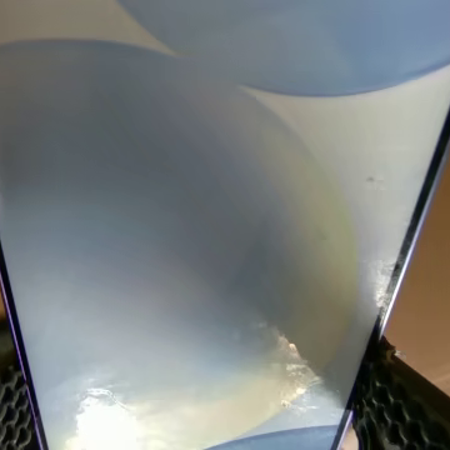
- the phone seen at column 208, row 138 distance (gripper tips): 5.5 centimeters.
